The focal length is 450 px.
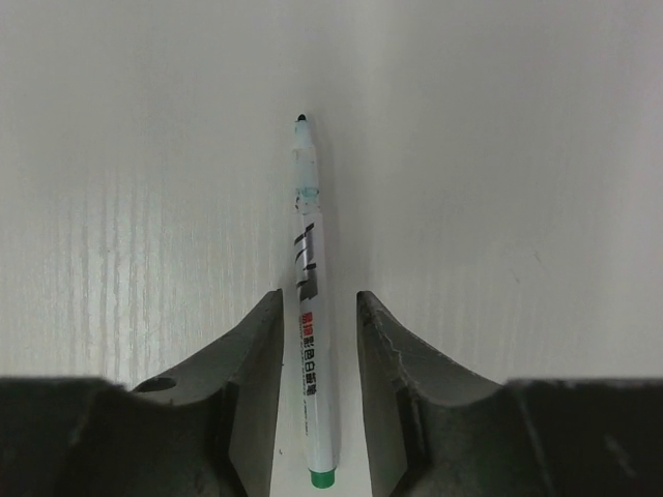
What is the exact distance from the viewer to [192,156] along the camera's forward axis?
0.145 meters

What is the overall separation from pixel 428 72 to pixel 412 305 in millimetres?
81

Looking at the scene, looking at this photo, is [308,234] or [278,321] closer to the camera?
[278,321]

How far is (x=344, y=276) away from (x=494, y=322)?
0.060m

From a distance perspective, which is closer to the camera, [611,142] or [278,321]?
[278,321]

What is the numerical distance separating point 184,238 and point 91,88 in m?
0.055

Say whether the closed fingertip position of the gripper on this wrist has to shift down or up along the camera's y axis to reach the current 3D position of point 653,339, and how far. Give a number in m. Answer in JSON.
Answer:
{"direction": "down", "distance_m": 0.019}

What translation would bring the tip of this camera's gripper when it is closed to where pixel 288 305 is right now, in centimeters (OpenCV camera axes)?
(-1.1, 0.3, 0.8)

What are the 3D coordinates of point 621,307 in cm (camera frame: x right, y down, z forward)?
(11.2, 2.3, 17.4)

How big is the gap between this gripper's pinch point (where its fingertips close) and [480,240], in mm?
62

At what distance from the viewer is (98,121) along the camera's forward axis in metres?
0.140

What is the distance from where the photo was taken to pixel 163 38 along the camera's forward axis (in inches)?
5.44

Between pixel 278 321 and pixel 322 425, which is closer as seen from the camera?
pixel 278 321

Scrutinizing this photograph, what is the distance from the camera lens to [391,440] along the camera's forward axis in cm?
7.0

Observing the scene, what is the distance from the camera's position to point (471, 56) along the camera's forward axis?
0.151 metres

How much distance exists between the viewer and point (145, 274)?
5.87 inches

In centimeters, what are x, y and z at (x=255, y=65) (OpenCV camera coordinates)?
(-2.4, -5.9, 14.3)

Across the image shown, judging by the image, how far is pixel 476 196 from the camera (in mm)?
159

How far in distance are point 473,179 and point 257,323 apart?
0.094m

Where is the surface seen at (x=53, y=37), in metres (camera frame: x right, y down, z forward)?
(-0.085, -0.064, 0.134)

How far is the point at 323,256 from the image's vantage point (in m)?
0.152

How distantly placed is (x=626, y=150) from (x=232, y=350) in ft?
0.516

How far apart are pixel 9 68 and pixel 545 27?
6.83 inches

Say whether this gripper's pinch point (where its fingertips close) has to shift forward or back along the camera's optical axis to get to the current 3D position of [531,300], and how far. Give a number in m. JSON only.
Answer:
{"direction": "forward", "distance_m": 0.019}

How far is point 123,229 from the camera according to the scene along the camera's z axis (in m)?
0.146
